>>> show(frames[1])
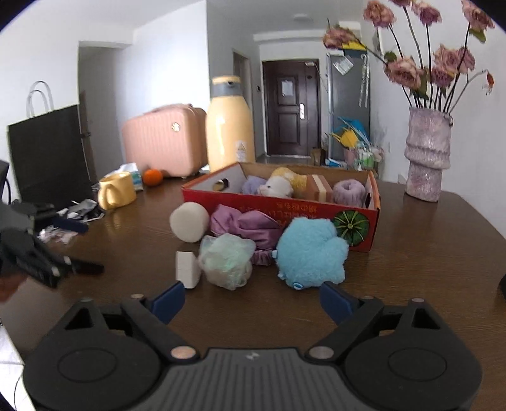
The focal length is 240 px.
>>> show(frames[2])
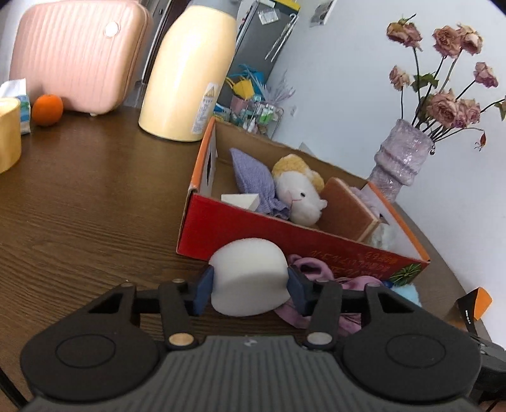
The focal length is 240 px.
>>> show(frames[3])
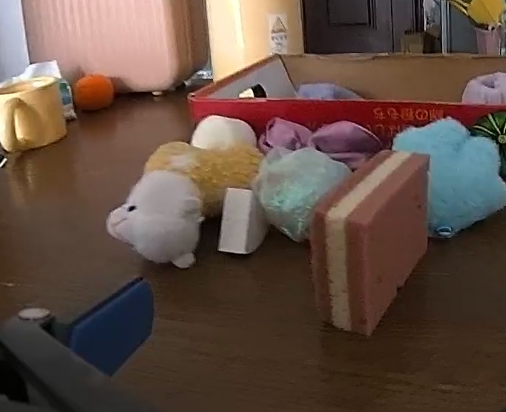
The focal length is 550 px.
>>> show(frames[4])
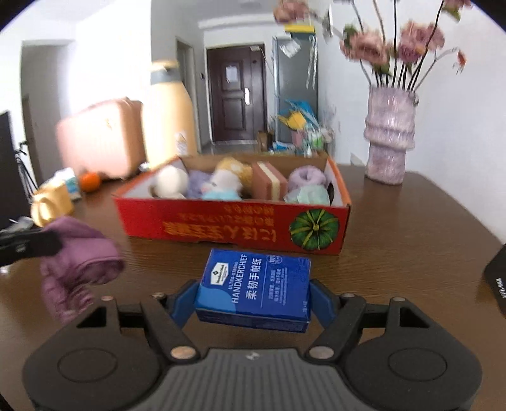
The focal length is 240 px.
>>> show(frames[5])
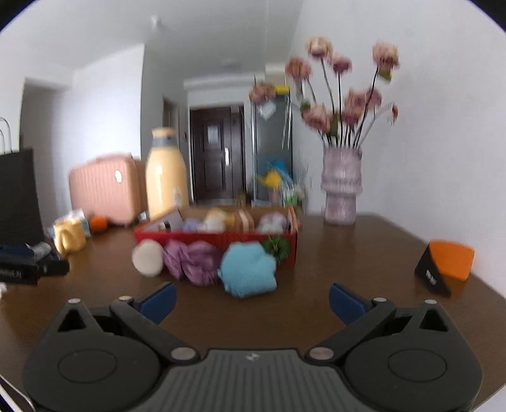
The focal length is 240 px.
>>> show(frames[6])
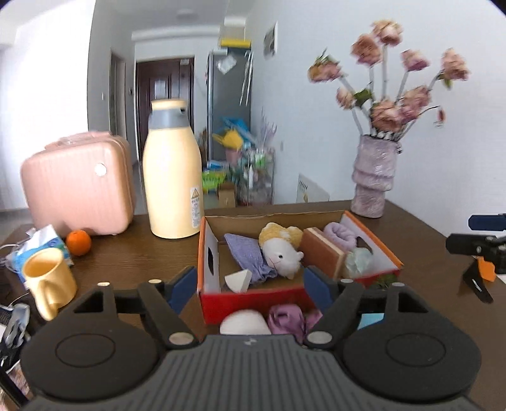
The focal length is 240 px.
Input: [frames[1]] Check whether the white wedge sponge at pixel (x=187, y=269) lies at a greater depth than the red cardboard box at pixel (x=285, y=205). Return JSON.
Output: {"result": false}
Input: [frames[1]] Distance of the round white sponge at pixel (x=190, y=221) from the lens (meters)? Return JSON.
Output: {"result_m": 0.352}
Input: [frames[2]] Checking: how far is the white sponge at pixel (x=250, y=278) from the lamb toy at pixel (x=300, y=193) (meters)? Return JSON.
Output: {"result_m": 0.179}
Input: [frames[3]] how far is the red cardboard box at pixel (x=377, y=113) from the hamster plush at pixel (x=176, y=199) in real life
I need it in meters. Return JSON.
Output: {"result_m": 0.186}
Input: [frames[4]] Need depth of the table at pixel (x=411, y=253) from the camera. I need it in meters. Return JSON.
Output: {"result_m": 0.277}
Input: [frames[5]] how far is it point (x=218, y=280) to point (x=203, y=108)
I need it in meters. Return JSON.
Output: {"result_m": 5.041}
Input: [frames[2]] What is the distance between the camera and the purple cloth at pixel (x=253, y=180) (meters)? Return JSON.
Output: {"result_m": 0.303}
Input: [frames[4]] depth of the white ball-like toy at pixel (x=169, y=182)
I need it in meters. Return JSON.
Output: {"result_m": 0.380}
